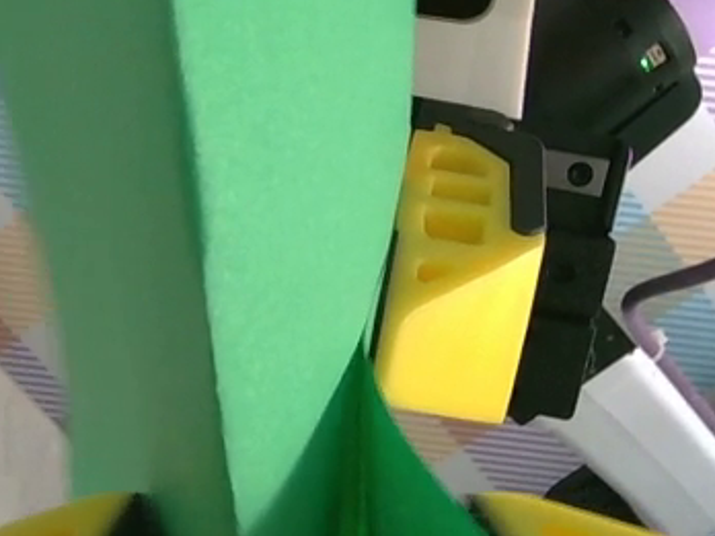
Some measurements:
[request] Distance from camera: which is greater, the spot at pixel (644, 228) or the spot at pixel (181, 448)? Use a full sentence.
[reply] Between the spot at pixel (644, 228) and the spot at pixel (181, 448), the greater distance from the camera belongs to the spot at pixel (644, 228).
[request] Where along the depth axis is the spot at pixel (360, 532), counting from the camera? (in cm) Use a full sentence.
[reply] The spot at pixel (360, 532) appears at a camera distance of 9.6 cm.
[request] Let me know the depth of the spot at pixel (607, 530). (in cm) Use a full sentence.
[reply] The spot at pixel (607, 530) appears at a camera distance of 8.0 cm.
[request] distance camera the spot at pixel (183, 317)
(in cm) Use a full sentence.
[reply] The spot at pixel (183, 317) is at a depth of 7.0 cm.
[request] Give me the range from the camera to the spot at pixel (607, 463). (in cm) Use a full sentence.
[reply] From where the picture was taken, the spot at pixel (607, 463) is about 37.2 cm away.
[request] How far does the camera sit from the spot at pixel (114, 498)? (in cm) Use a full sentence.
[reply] Judging by eye, the spot at pixel (114, 498) is 8.5 cm from the camera.
